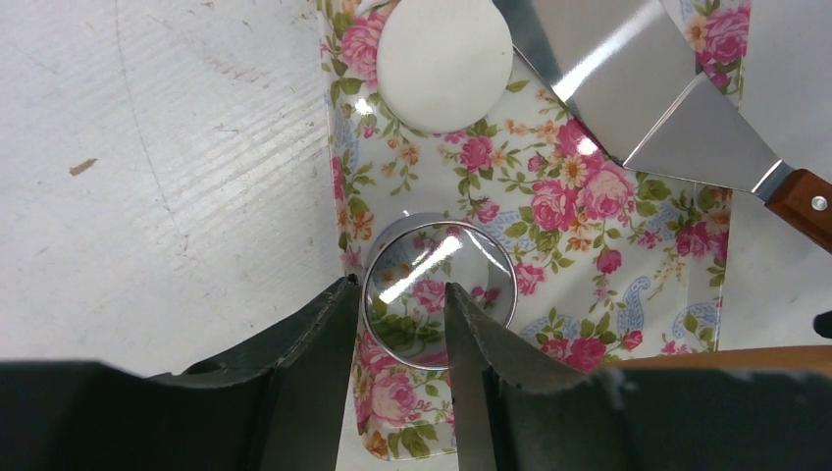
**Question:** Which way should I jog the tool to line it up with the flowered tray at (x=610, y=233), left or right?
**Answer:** Right.

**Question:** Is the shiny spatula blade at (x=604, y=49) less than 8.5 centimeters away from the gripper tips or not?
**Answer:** Nope.

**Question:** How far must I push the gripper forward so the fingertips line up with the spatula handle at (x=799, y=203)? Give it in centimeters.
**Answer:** 6.1 centimeters.

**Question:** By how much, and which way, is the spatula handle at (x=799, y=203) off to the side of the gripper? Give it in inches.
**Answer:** Right 7.4 inches.

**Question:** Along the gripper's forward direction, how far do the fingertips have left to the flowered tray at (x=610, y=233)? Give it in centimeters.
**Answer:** 7.2 centimeters.

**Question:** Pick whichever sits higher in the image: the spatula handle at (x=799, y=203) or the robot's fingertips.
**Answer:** The spatula handle at (x=799, y=203).

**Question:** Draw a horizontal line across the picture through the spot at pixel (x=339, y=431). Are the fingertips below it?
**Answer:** Nope.

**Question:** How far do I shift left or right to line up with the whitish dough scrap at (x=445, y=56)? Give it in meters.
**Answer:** Right 0.019 meters.

